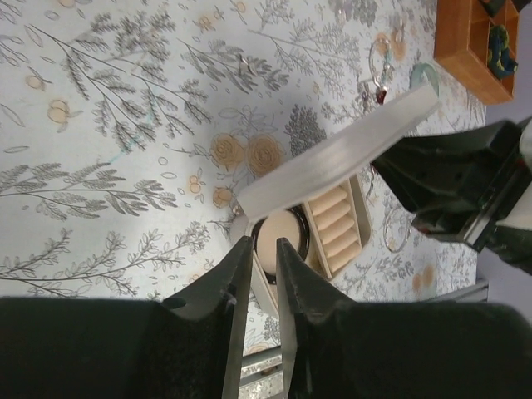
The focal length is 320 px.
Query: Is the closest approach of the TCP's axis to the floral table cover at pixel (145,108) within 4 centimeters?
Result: no
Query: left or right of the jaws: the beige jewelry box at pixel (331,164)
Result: Right, judging by the image.
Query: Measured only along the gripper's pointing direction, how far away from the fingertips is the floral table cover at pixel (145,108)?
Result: The floral table cover at pixel (145,108) is 11.4 centimeters ahead.
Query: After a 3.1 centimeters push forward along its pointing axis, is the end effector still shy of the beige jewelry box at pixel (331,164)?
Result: yes
